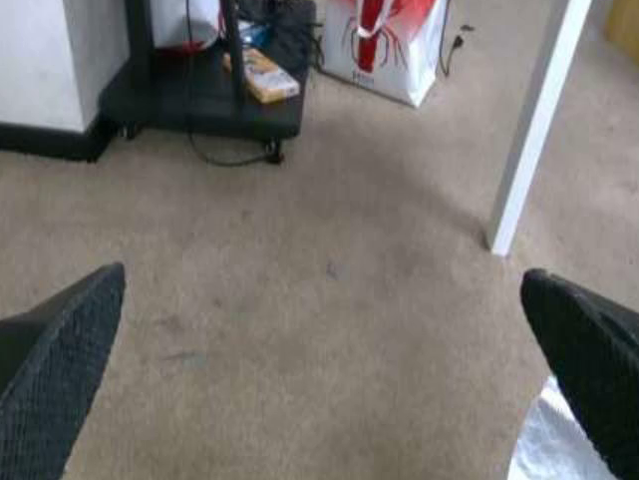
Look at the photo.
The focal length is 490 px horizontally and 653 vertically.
<question>distance from the point at x=0, y=266 to the point at x=503, y=378? I need it in meters. Number only.</question>
<answer>0.783</answer>
<question>which is nearer, the point at x=375, y=391 or the point at x=321, y=42</question>
<answer>point at x=375, y=391</answer>
<question>From the point at x=225, y=179, how far is the point at x=321, y=42? I need it in meters. Number only.</question>
<answer>0.520</answer>
<question>Measure how far the point at x=157, y=441 and the point at x=375, y=391 are from each other. I need it in meters. Number only.</question>
<answer>0.288</answer>
<question>Judge whether the point at x=0, y=266 lies more than 0.43 meters away from the camera.</question>
<answer>Yep</answer>
<question>Estimate the camera's range to the point at x=157, y=441. I need it in meters. Number only.</question>
<answer>0.569</answer>
